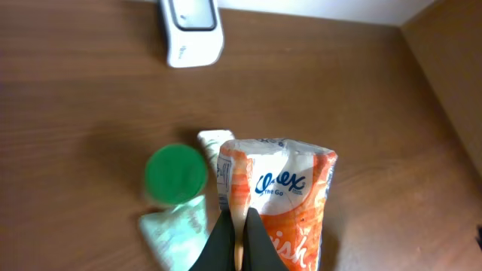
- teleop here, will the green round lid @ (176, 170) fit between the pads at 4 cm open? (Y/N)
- N
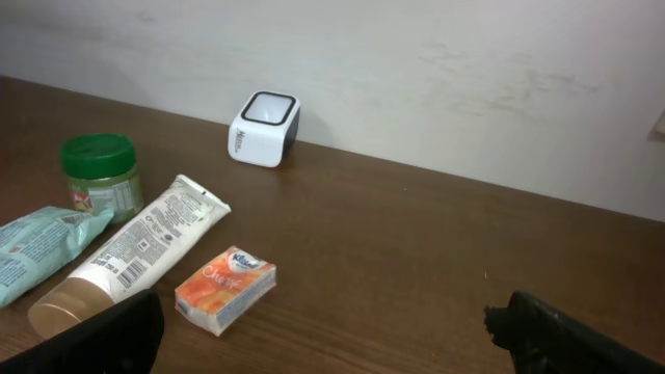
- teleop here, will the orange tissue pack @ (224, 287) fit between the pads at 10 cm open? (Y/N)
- Y
